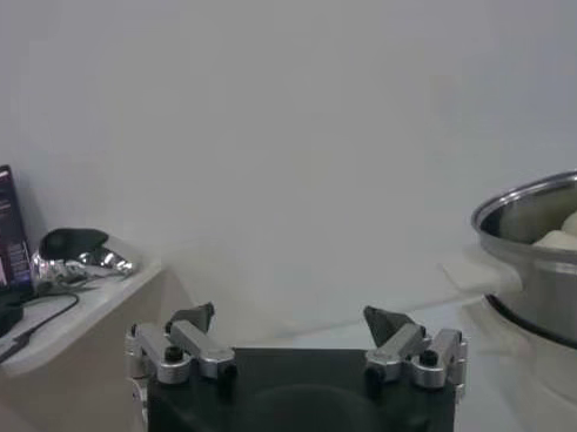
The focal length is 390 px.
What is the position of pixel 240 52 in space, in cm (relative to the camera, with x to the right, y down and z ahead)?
(-8.3, -27.8, 65.5)

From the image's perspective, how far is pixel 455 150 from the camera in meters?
0.64

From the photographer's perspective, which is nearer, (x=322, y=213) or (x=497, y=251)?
(x=497, y=251)

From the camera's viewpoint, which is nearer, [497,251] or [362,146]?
[497,251]

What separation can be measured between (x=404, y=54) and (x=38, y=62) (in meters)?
0.65

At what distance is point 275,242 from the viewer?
2.312 ft

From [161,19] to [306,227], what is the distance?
0.44 m

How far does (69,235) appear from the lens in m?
0.67

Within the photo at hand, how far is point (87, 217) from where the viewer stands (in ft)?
2.40

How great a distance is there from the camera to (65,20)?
2.218 feet

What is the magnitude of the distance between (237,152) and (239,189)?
0.219 feet

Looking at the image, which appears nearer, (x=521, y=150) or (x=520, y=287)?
(x=520, y=287)

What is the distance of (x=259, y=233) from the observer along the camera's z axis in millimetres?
704

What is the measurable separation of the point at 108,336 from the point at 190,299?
20.3 cm

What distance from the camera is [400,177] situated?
661 millimetres

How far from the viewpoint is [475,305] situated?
388mm

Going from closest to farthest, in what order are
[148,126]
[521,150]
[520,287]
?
[520,287] < [521,150] < [148,126]

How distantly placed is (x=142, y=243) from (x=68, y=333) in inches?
11.51

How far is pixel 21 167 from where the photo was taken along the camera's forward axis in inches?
28.65

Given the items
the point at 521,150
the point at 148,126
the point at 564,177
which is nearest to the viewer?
the point at 564,177

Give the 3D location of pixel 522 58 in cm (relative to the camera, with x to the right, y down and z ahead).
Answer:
(36.2, -24.4, 60.7)

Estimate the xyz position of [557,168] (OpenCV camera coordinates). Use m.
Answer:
(0.431, -0.076, 0.630)

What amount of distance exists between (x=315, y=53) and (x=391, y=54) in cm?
12.3
